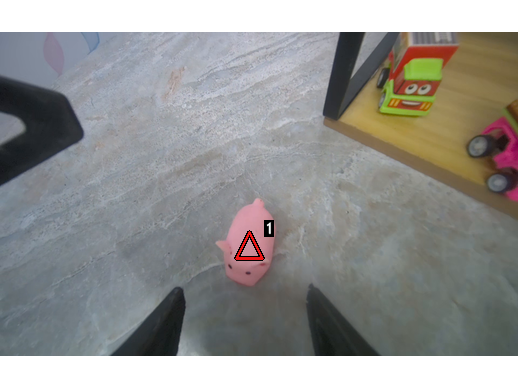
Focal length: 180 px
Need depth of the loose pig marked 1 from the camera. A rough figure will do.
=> approx. 107 mm
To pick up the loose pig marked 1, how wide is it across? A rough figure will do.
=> approx. 31 mm
